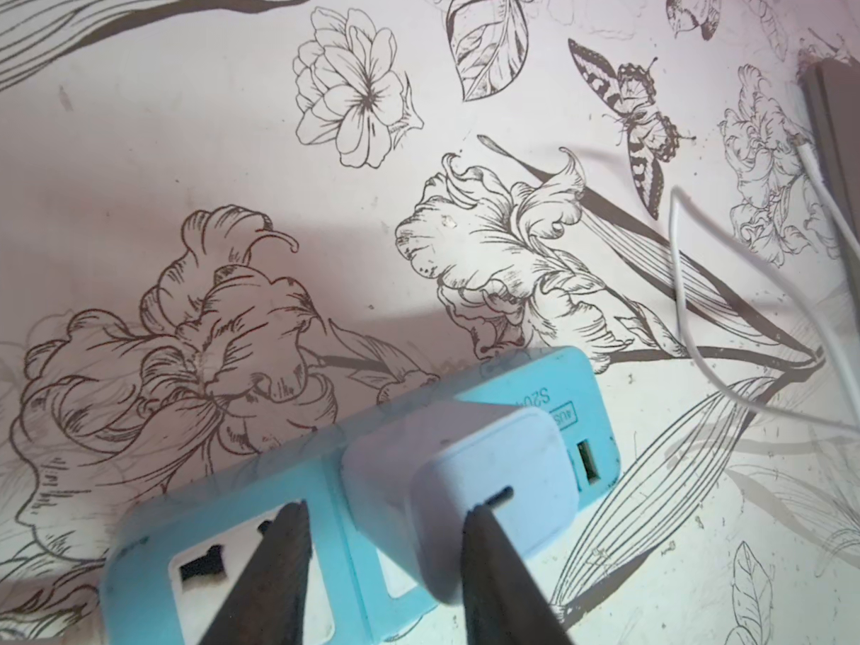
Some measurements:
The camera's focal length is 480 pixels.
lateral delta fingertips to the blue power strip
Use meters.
Left: 0.006 metres.

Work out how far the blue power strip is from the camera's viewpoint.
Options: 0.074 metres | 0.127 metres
0.127 metres

